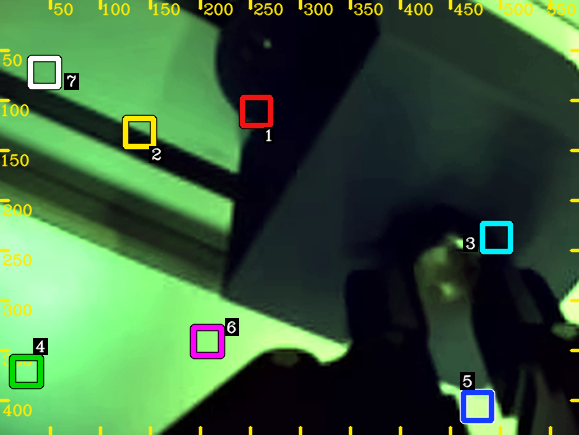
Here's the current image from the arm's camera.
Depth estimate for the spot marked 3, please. 17.7 centimetres
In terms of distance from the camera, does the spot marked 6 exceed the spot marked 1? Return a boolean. true
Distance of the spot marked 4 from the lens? 27.8 centimetres
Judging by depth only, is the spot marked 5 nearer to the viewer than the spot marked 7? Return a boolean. false
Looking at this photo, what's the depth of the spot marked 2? 24.8 centimetres
